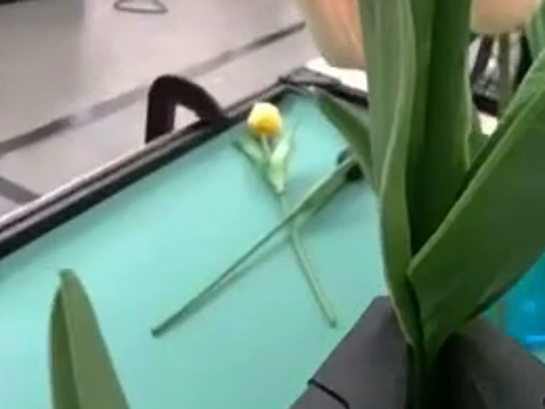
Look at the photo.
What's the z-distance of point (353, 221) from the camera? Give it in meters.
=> Its depth is about 0.637 m.
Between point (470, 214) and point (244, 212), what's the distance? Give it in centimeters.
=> Somewhere around 54.3 cm.
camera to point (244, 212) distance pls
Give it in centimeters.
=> Looks like 62.8 cm.
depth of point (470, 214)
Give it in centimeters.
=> 8.7 cm, roughly.
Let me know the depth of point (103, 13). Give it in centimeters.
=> I'd estimate 364.5 cm.
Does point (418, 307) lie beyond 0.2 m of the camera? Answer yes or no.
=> No.
